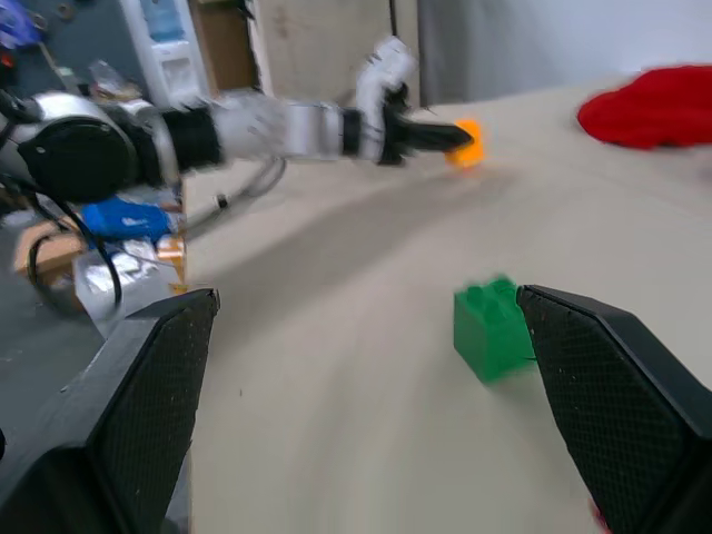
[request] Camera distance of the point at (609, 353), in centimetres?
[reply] 7.0
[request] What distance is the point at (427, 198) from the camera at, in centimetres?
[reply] 42.3
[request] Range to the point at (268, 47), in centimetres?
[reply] 101.4
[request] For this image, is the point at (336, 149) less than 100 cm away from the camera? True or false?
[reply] True.
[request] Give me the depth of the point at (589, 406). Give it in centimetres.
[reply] 7.5
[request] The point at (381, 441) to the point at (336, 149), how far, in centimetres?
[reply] 28.1
